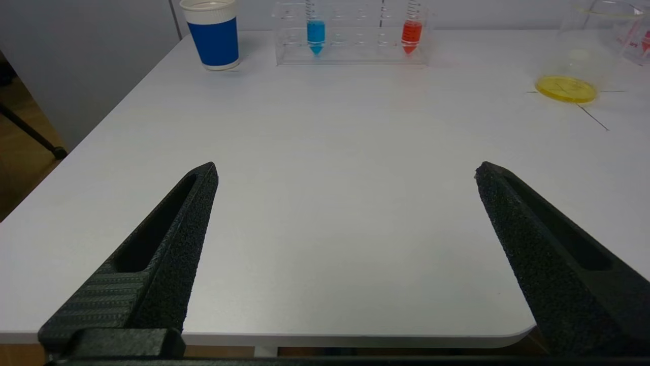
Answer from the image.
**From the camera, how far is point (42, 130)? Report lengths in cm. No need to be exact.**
I'd say 199cm.

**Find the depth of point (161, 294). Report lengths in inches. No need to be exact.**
Estimated at 3in.

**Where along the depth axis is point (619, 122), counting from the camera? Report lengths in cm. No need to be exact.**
It's roughly 38cm from the lens.

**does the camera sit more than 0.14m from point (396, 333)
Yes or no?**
yes

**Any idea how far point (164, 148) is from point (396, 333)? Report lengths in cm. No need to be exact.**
I get 30cm.

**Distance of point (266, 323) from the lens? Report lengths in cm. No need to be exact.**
It's roughly 21cm from the lens.

